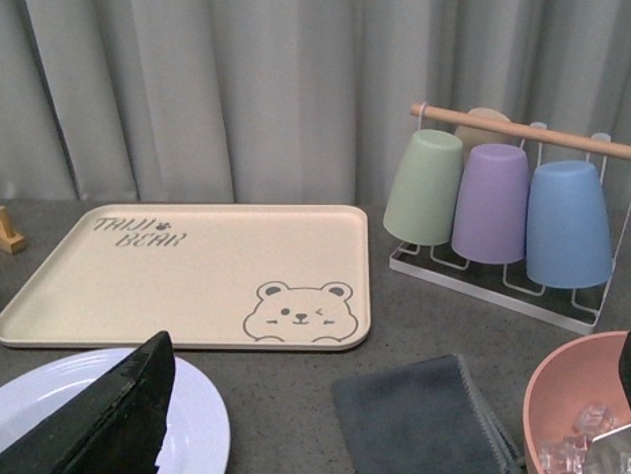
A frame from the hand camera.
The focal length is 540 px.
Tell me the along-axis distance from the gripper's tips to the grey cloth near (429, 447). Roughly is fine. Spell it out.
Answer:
eight inches
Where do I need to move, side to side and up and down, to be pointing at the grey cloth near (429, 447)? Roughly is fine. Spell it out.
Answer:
right: two inches and down: eleven inches
